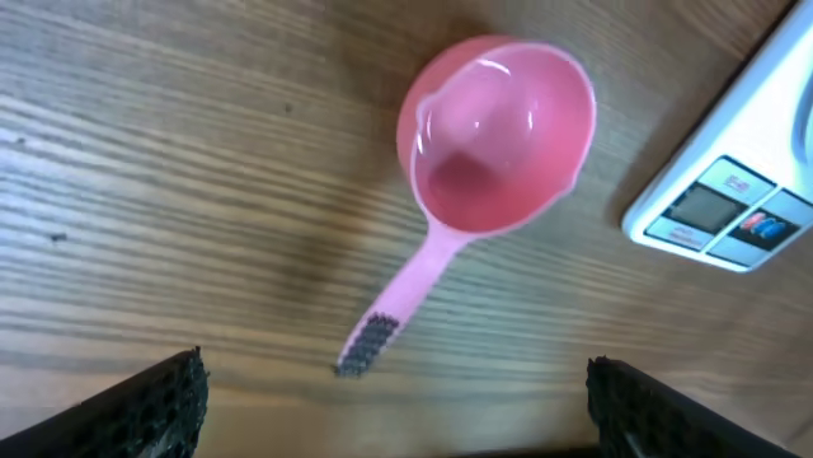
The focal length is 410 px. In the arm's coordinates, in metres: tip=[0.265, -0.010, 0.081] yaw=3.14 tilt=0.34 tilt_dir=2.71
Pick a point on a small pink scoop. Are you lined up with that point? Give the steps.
Small pink scoop: at (498, 120)
Going straight down, the gripper lands at: (335, 186)
Offset right in the image ≈ 0.070 m
Offset up in the image ≈ 0.023 m
Image right, in the arm's axes = (cos(yaw), sin(yaw)) = (cos(3.14), sin(3.14)) = (-1.000, 0.002)
Image up, in the arm's axes = (-sin(yaw), cos(yaw)) = (-0.002, -1.000)
Move = offset right · image right + offset up · image up = 0.070 · (-1.000, 0.002) + 0.023 · (-0.002, -1.000) = (-0.070, -0.023) m
New position = tip + move = (0.265, -0.010) + (-0.070, -0.023) = (0.195, -0.033) m
Distance to move = √((-0.070)² + (-0.023)²) = 0.074 m
Lined up (within 0.02 m)? 0.074 ≥ 0.02, so no
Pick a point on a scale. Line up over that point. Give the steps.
Scale: at (720, 210)
Going straight down, the gripper lands at: (335, 186)
Offset right in the image ≈ 0.217 m
Offset up in the image ≈ -0.040 m
Image right, in the arm's axes = (cos(yaw), sin(yaw)) = (cos(3.14), sin(3.14)) = (-1.000, 0.002)
Image up, in the arm's axes = (-sin(yaw), cos(yaw)) = (-0.002, -1.000)
Move = offset right · image right + offset up · image up = 0.217 · (-1.000, 0.002) + (-0.040) · (-0.002, -1.000) = (-0.217, 0.040) m
New position = tip + move = (0.265, -0.010) + (-0.217, 0.040) = (0.048, 0.030) m
Distance to move = √((-0.217)² + 0.040²) = 0.221 m
Lined up before moving (within 0.02 m)? 0.221 ≥ 0.02, so no
